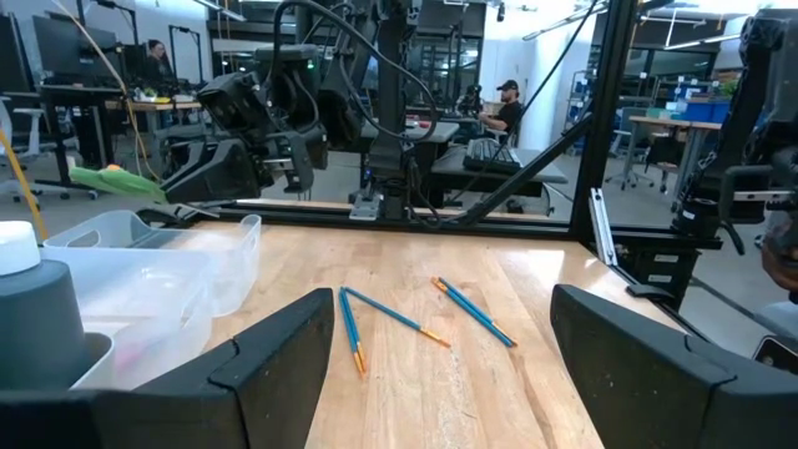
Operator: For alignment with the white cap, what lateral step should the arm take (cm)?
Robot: Left: 21.5 centimetres
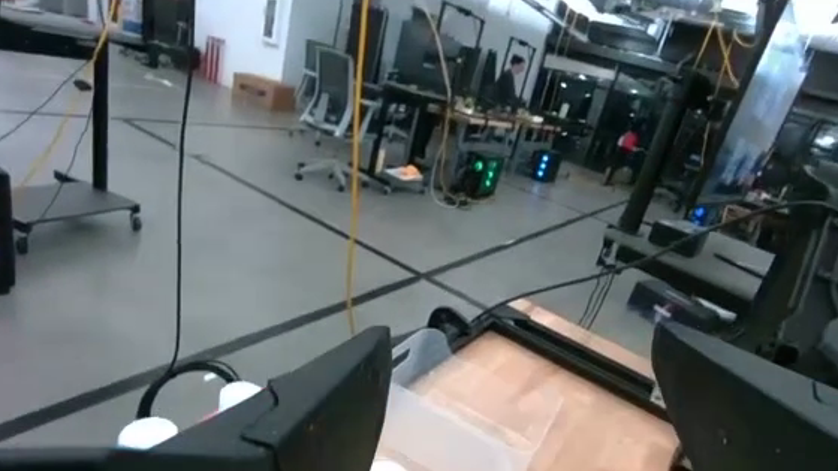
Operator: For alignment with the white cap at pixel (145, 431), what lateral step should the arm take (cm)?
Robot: Left: 19.5 centimetres
